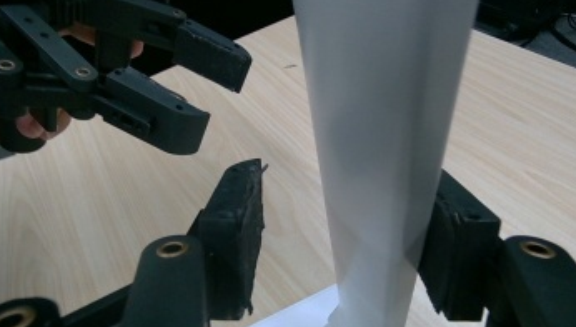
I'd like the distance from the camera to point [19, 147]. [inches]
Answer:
Looks like 8.5 inches.
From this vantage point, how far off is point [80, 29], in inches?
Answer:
About 7.6 inches.
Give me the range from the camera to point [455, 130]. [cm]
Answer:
Looks like 33.1 centimetres.
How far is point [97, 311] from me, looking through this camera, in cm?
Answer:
Somewhere near 6.3 centimetres.
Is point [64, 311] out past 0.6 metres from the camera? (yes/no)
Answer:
no
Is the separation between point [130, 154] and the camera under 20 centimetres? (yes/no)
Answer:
no
